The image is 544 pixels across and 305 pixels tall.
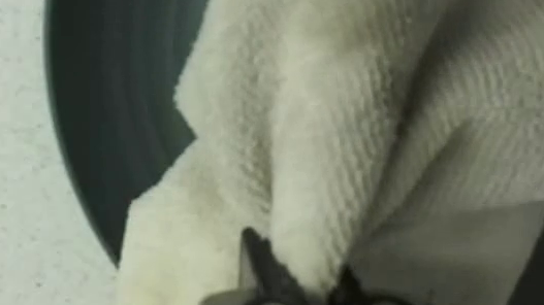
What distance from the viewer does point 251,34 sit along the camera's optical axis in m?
0.161

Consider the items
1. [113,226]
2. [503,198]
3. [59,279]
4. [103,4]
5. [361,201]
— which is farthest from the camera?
[59,279]

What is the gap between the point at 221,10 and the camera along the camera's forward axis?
0.163 m

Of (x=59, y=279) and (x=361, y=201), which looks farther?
(x=59, y=279)

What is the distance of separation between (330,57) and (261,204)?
0.111ft

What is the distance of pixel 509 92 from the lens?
15.9 cm

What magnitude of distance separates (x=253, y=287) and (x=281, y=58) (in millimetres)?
48

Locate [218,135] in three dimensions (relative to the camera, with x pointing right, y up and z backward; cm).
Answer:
(-1.2, 0.4, -16.4)

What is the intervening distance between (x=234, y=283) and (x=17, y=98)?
0.497ft

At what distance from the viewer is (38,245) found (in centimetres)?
30.7

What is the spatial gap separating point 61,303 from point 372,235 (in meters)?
0.198

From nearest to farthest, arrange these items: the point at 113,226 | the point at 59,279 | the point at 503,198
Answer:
the point at 503,198 < the point at 113,226 < the point at 59,279

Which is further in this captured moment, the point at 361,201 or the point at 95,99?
the point at 95,99

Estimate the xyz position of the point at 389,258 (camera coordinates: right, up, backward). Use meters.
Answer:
(0.025, -0.023, -0.168)

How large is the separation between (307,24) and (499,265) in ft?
0.237

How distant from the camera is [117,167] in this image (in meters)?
0.244

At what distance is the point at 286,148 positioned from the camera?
15.3 centimetres

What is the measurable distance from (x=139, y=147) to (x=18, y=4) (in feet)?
0.238

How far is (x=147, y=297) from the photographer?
178 millimetres

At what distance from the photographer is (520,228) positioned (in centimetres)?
18.2

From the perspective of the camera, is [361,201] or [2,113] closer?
[361,201]

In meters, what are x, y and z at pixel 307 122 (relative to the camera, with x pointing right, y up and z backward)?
(0.006, 0.006, -0.151)

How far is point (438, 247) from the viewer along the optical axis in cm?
17.4
